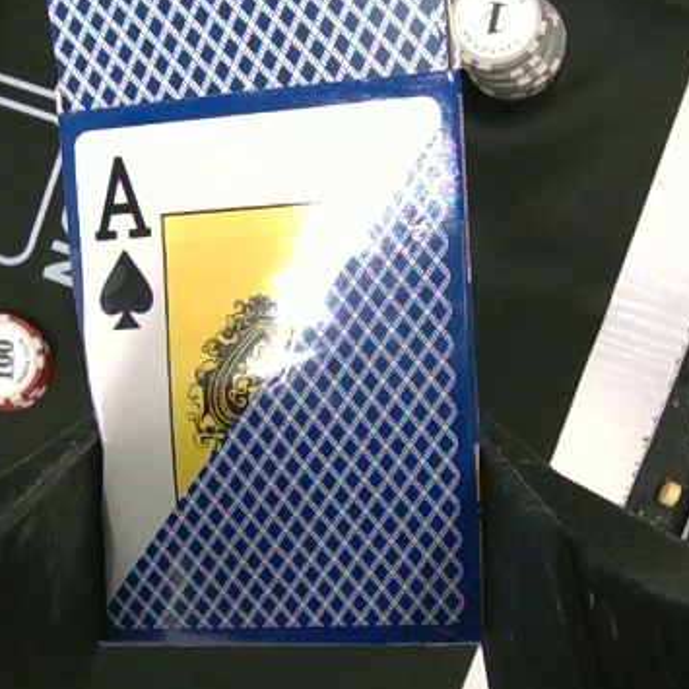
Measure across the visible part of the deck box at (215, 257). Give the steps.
Real span ~ 6.2 cm
Edges: (74, 272), (466, 232)
Span in the image = sqrt((466 - 74)**2 + (272 - 232)**2) = 394 px
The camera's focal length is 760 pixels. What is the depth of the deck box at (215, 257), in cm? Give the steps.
Distance = focal length * real span / span in the image = 760 * 6.2 / 394 = 12.0 cm
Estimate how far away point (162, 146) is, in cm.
12.0
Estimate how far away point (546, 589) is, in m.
0.088
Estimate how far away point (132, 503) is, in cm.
12.2
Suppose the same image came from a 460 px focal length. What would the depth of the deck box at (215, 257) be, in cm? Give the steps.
Distance = focal length * real span / span in the image = 460 * 6.2 / 394 = 7.2 cm
